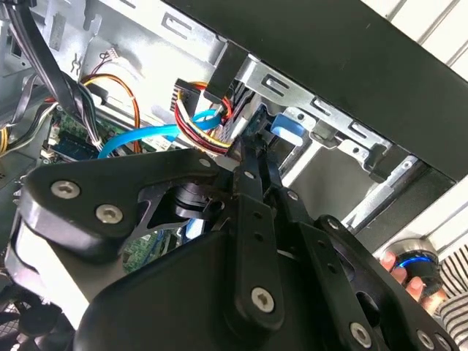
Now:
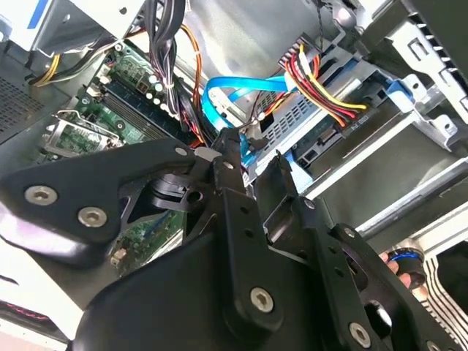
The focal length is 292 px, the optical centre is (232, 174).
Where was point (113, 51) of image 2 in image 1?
[56, 112]
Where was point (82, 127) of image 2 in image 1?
hidden
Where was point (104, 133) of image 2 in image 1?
hidden
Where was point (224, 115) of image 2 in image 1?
[178, 147]
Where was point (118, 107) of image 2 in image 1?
hidden
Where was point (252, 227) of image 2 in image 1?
on the gripper
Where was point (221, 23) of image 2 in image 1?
[151, 63]
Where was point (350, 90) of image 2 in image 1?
[239, 130]
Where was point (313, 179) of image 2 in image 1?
hidden
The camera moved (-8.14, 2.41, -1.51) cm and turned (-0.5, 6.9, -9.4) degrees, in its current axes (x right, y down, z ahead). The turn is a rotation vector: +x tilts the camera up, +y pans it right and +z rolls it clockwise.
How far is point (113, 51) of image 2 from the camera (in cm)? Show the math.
Match in image 1: (56, 112)
Lens distortion: small
Without the rotation = (56, 112) rotated by (0.5, -6.9, 9.4) degrees = (18, 71)
Parallax in x = 18 - 113 = -95 px
Pixels from centre = 18 - 232 = -214 px
Depth = (focal length · move right - pixels from centre · move ahead) / parallax = (292 · (-8.14) - (-214) · (-1.51)) / (-95) = (-2376.88 - 323.14) / (-95) = -2700.02 / (-95) = 28.4 cm
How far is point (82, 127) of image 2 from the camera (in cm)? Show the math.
Match in image 1: hidden, so can't triangulate
Depth ≈ 30.7 cm
